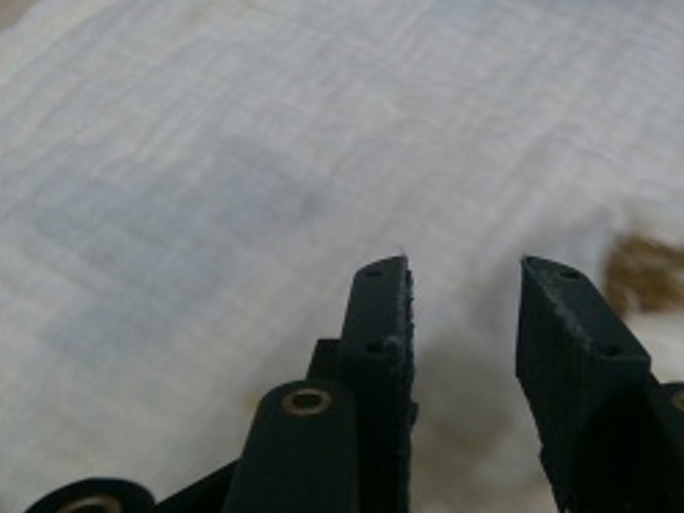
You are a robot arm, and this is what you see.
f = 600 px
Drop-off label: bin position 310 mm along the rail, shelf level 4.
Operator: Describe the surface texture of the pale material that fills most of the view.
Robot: It has a wrinkled, crinkly texture with soft creases.
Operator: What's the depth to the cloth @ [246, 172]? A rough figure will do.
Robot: 7 inches
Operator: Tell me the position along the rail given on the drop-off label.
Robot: The label gives a position of 310 mm along the rail.
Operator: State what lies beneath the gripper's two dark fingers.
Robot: A whitish cloth lies beneath the gripper's two fingers.
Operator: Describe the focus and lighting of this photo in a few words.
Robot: Soft and slightly blurry, with dim lighting.
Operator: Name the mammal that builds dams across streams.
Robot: The beaver.
